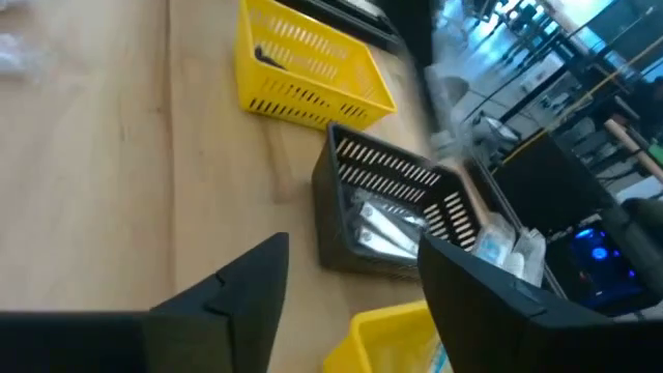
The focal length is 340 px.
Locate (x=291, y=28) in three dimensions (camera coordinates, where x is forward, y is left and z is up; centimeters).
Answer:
(34.6, 3.8, 16.6)

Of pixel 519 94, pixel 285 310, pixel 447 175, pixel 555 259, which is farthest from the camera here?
pixel 519 94

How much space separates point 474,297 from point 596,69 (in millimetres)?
3176

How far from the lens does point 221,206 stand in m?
0.230

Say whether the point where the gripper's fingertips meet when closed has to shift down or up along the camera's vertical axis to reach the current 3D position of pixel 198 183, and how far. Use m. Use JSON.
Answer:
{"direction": "up", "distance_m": 0.022}

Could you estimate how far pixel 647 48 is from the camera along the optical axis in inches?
86.19

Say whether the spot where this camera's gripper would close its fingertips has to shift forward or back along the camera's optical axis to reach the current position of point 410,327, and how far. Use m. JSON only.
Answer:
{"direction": "forward", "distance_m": 0.106}

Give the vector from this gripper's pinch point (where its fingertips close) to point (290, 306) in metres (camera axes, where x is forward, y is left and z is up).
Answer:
(0.106, 0.035, -0.056)

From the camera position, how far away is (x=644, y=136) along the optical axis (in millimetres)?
2158

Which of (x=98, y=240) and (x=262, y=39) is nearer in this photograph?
(x=98, y=240)

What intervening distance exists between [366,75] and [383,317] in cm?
27.0

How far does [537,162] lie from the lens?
7.174ft

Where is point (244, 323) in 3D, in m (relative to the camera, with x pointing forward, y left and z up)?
(0.067, 0.017, -0.027)

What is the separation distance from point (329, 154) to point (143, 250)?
0.132 meters

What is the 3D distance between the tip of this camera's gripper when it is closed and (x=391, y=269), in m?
0.142

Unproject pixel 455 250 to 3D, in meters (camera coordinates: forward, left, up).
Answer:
(0.090, -0.034, -0.016)

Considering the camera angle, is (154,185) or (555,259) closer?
(154,185)

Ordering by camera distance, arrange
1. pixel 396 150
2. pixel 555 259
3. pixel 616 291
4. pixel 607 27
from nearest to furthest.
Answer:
pixel 396 150 → pixel 616 291 → pixel 555 259 → pixel 607 27

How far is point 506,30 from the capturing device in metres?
3.214

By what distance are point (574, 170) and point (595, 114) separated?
0.738 metres

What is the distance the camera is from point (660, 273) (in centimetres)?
176.4

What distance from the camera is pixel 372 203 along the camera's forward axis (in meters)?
0.286

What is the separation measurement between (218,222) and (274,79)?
124mm

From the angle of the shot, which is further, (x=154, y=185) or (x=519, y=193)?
(x=519, y=193)

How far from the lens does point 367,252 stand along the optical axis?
0.204 meters

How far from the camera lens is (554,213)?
2.099 m
